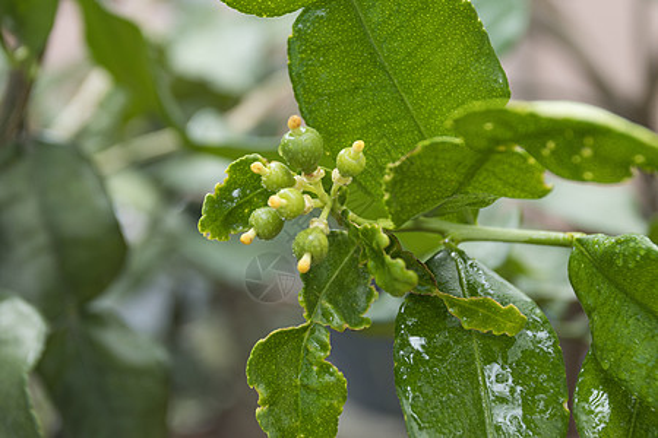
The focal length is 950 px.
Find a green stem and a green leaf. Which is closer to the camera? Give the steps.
Green stem: at (490, 232), depth ≈ 20.7 cm
Green leaf: at (458, 178), depth ≈ 18.4 cm
Depths: 18.4 < 20.7
Answer: green leaf
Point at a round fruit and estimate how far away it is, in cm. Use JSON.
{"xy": [301, 146], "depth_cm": 18.3}
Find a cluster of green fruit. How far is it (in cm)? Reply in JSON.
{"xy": [294, 189], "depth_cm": 18.6}
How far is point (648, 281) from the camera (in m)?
0.18
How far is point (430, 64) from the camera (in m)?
0.20
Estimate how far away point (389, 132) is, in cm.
20.1
